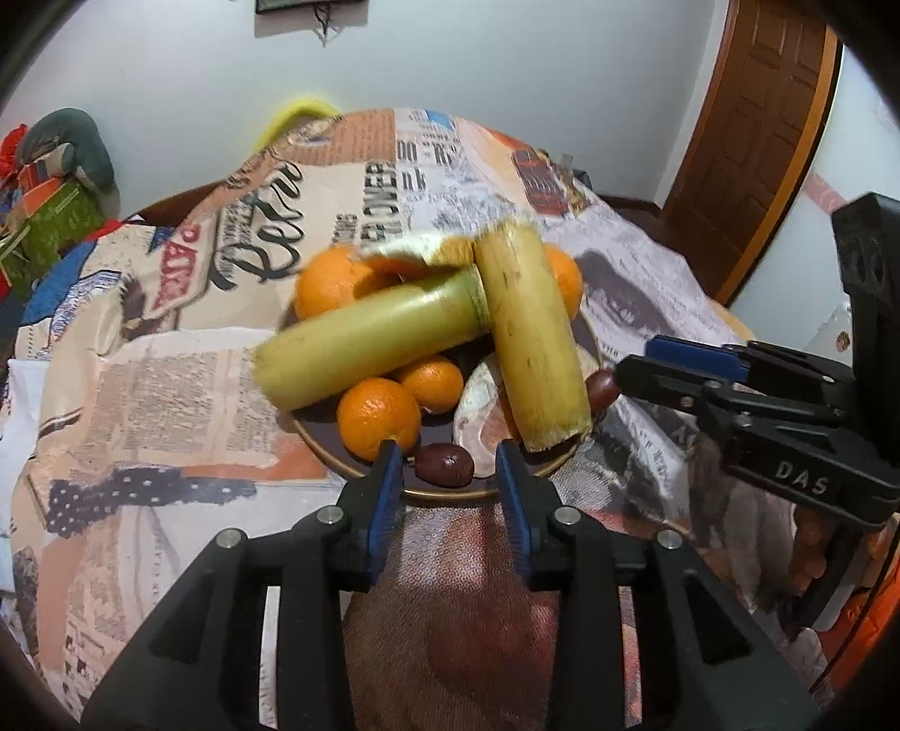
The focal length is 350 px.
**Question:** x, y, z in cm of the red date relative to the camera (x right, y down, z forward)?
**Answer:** (-0.3, 4.3, 14.2)

